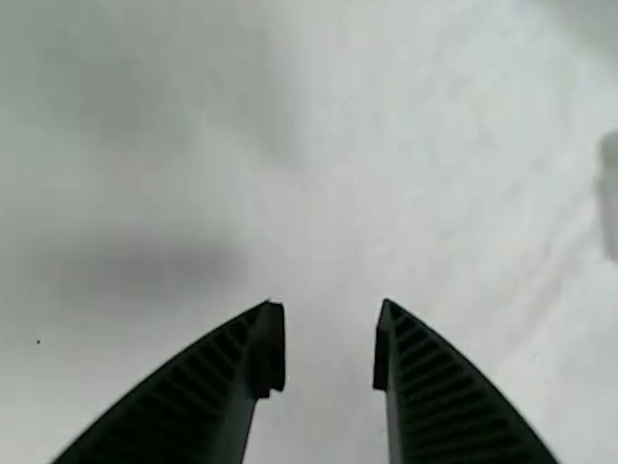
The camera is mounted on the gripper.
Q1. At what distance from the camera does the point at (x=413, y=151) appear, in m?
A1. About 0.151 m

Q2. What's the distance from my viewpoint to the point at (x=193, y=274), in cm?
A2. About 16.5 cm

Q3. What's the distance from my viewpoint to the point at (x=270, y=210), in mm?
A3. About 157 mm

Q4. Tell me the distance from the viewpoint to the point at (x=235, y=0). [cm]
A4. About 13.9 cm

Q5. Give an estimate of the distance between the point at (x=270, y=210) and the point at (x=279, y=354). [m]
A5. About 0.044 m

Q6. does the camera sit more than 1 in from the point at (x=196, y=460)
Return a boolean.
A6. True

